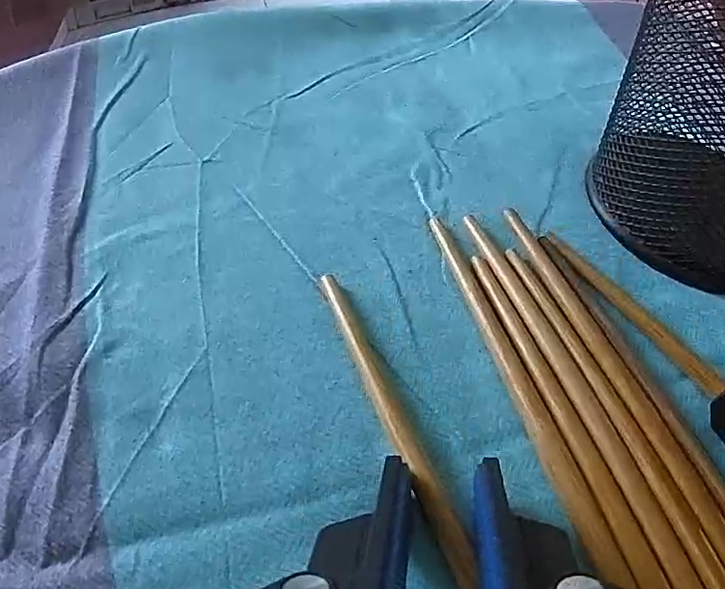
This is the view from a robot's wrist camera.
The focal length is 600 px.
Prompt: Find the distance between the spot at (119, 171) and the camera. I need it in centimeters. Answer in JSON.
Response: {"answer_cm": 19.5}

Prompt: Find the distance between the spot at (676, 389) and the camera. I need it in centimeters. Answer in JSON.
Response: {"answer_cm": 14.4}

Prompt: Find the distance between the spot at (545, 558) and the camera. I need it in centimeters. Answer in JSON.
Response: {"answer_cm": 8.5}

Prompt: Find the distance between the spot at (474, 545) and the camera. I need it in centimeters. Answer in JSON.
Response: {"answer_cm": 11.6}

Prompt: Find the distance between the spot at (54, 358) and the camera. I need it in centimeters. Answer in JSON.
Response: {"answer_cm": 14.5}

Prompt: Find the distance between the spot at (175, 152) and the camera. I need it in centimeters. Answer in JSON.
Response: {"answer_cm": 20.2}

